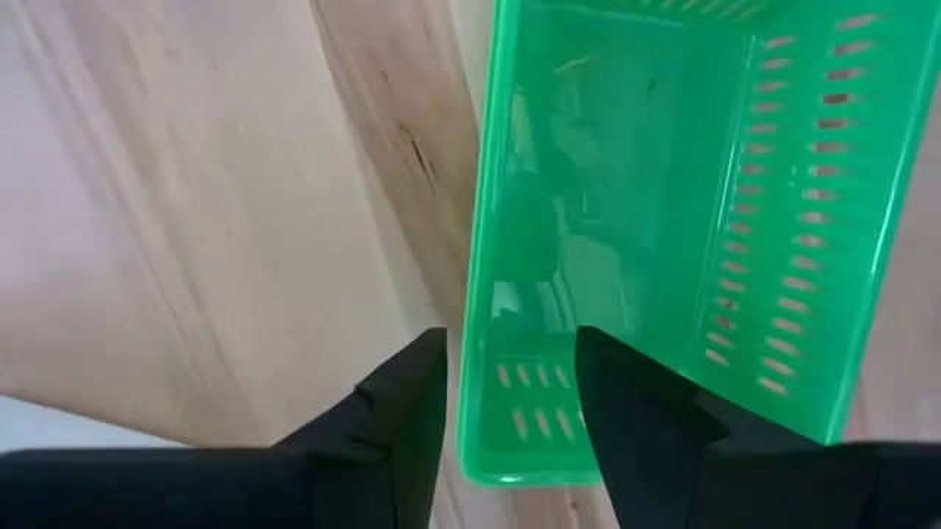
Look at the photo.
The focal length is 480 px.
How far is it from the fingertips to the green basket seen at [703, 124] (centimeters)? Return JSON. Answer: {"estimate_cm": 12.2}
